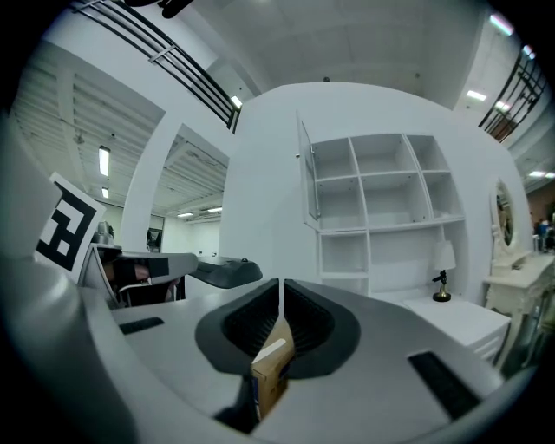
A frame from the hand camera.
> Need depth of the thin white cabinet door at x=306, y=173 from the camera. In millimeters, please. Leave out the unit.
543
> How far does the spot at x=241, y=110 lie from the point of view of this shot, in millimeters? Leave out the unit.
1850
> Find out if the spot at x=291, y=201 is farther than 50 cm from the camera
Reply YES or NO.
YES.
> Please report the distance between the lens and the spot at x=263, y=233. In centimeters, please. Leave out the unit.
116.2
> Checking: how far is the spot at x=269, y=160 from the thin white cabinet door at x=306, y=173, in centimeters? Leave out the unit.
89.8
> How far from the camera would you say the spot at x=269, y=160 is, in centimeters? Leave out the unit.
130.7
